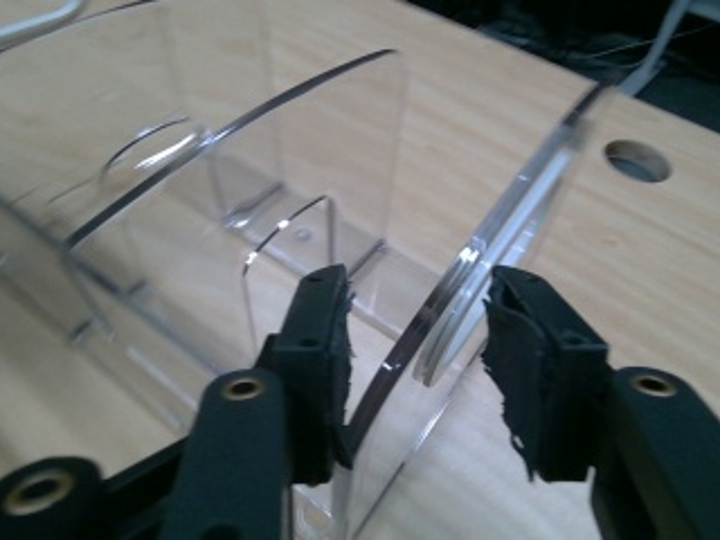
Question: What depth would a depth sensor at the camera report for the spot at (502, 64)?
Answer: Around 430 millimeters

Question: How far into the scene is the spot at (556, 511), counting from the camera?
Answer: Around 198 millimeters

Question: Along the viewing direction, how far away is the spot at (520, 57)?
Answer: Around 440 millimeters

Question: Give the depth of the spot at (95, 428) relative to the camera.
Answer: Around 211 millimeters

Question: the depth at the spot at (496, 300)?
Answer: Around 93 millimeters

